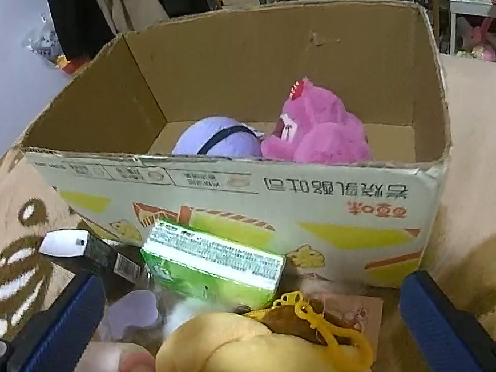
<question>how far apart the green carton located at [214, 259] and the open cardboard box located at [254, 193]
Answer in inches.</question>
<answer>around 2.0 inches</answer>
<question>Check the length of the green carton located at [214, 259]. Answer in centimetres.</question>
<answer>around 7.6 centimetres</answer>
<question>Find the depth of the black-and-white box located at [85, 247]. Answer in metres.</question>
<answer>around 0.200 metres</answer>
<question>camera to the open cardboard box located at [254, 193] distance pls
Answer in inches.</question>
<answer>around 5.9 inches</answer>
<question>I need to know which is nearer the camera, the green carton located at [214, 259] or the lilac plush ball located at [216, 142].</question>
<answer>the green carton</answer>
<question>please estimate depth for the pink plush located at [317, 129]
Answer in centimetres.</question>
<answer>around 22.8 centimetres</answer>
